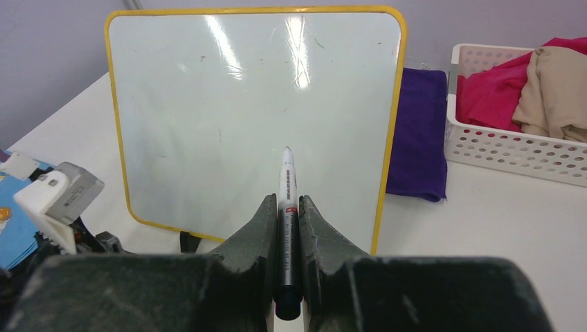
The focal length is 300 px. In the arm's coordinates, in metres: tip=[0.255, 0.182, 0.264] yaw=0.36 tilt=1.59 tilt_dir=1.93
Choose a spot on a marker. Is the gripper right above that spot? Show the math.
Marker: pixel (288, 278)
Going straight down, the gripper lands at: (288, 200)
Error right in the picture ≈ 0.004 m
Error up in the picture ≈ -0.049 m
Picture right, in the arm's axes = (cos(yaw), sin(yaw)) = (cos(0.36), sin(0.36)) = (0.936, 0.352)
Picture up, in the arm's axes = (-sin(yaw), cos(yaw)) = (-0.352, 0.936)
Move = error right × picture right + error up × picture up = 0.004 × (0.936, 0.352) + (-0.049) × (-0.352, 0.936) = (0.021, -0.044) m
New position = tip + move = (0.255, 0.182) + (0.021, -0.044) = (0.276, 0.138) m
Distance to move = √(0.021² + (-0.044)²) = 0.049 m
Lined up (within 0.02 m)? 0.049 ≥ 0.02, so no
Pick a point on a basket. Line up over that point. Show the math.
Basket: pixel (534, 155)
Going straight down, the gripper lands at: (288, 200)
Error right in the picture ≈ 0.302 m
Error up in the picture ≈ 0.182 m
Picture right, in the arm's axes = (cos(yaw), sin(yaw)) = (cos(0.36), sin(0.36)) = (0.936, 0.352)
Picture up, in the arm's axes = (-sin(yaw), cos(yaw)) = (-0.352, 0.936)
Move = error right × picture right + error up × picture up = 0.302 × (0.936, 0.352) + 0.182 × (-0.352, 0.936) = (0.219, 0.277) m
New position = tip + move = (0.255, 0.182) + (0.219, 0.277) = (0.474, 0.459) m
Distance to move = √(0.219² + 0.277²) = 0.353 m
Lined up before the move (within 0.02 m)? 0.353 ≥ 0.02, so no
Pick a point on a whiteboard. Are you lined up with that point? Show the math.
Whiteboard: pixel (243, 84)
Going straight down, the gripper lands at: (288, 200)
Error right in the picture ≈ -0.059 m
Error up in the picture ≈ 0.193 m
Picture right, in the arm's axes = (cos(yaw), sin(yaw)) = (cos(0.36), sin(0.36)) = (0.936, 0.352)
Picture up, in the arm's axes = (-sin(yaw), cos(yaw)) = (-0.352, 0.936)
Move = error right × picture right + error up × picture up = -0.059 × (0.936, 0.352) + 0.193 × (-0.352, 0.936) = (-0.123, 0.160) m
New position = tip + move = (0.255, 0.182) + (-0.123, 0.160) = (0.132, 0.342) m
Distance to move = √((-0.123)² + 0.160²) = 0.202 m
Lined up (within 0.02 m)? 0.202 ≥ 0.02, so no
